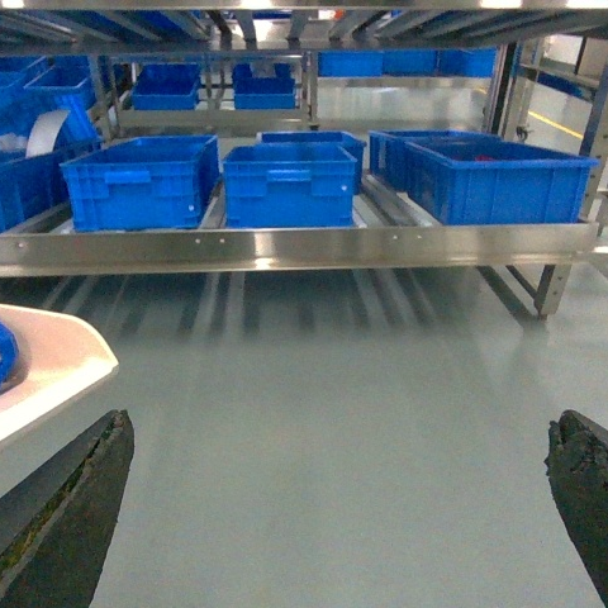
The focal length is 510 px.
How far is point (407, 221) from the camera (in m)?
1.25
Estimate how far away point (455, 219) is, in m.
1.22
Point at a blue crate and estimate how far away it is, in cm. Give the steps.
Position in the image: (279, 184)
Edges: (226, 185), (352, 185)
Size in pixels = 352 - 226 = 126 px
Real size ≈ 29.5 cm
Distance = focal length × real size / size in pixels = 510 × 29.5 / 126 = 119.4 cm
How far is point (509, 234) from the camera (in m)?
1.19
